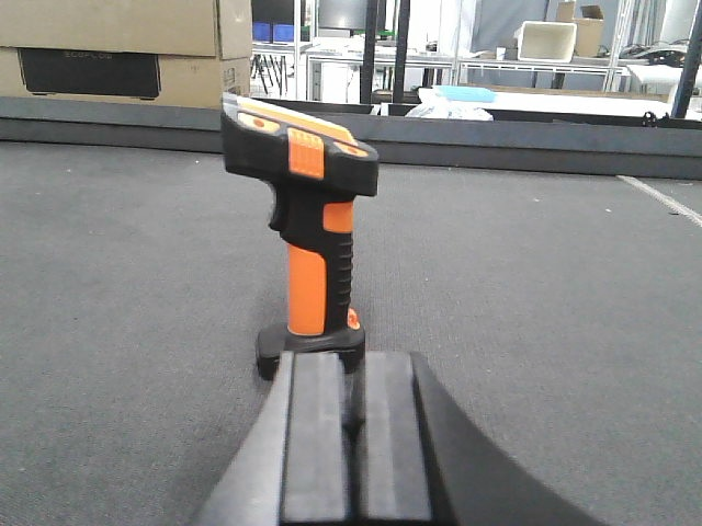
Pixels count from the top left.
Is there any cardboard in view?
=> Yes, there is cardboard in view.
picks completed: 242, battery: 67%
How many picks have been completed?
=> 242 picks have been completed.
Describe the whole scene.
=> An orange and black handheld device stands upright on a dark grey surface, just beyond the dark jaws of a gripper at the bottom of the view. Behind the surface's raised edge there are cardboard boxes on the left and shelves or tables with assorted items further back.
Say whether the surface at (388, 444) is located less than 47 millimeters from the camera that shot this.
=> nope
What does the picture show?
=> It shows a gripper facing an orange and black handheld device that stands on a dark grey surface in a cluttered room.
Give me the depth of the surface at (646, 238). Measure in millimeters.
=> approximately 663 millimeters
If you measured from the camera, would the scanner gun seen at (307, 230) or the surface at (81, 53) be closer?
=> the scanner gun seen at (307, 230)
